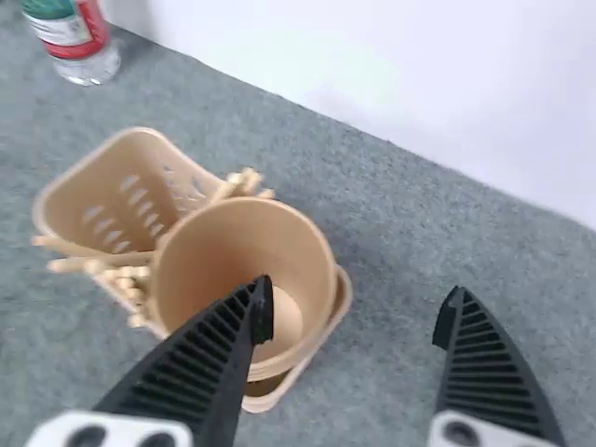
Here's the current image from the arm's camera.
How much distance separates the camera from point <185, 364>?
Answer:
~0.093 m
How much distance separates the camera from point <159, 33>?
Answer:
~0.440 m
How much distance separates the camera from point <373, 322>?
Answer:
~0.349 m
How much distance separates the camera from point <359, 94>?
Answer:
~0.395 m
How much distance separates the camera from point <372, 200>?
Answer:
~0.404 m
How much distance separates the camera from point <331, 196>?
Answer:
~0.402 m
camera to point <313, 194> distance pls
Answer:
~0.401 m
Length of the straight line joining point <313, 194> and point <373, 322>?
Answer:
~0.132 m
